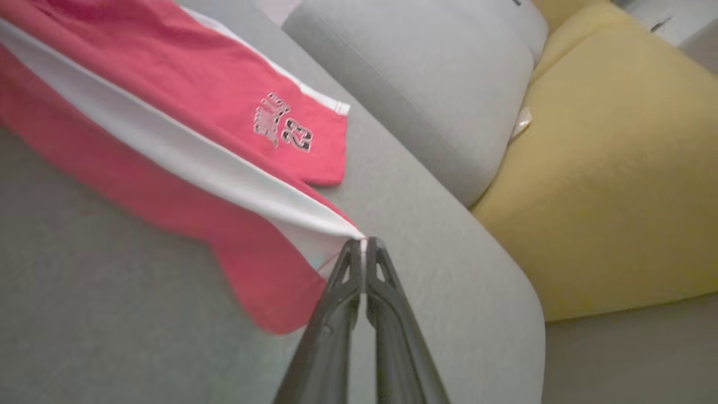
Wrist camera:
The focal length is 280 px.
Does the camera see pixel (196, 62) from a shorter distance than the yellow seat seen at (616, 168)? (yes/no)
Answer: Yes.
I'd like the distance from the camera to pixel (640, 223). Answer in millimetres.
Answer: 398 mm.
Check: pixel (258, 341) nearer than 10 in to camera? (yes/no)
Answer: Yes.
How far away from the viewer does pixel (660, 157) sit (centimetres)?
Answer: 35.4 cm.
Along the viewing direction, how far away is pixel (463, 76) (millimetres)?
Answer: 647 mm.
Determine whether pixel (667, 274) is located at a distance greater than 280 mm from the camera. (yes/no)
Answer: Yes.
